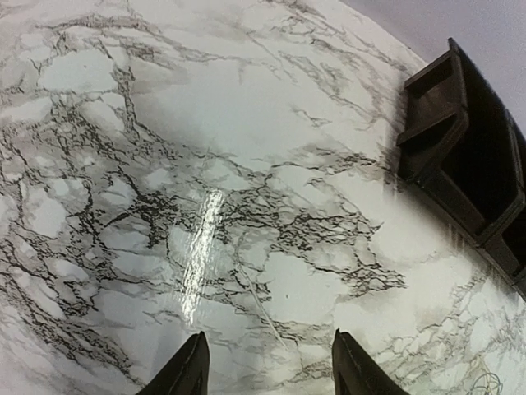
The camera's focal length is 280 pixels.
if the hand moves 8 in straight ahead, does it still fall short of the marble

no

In which lateral direction, left or right, does the marble sit relative to the gripper?

Relative to the gripper, the marble is on the left.

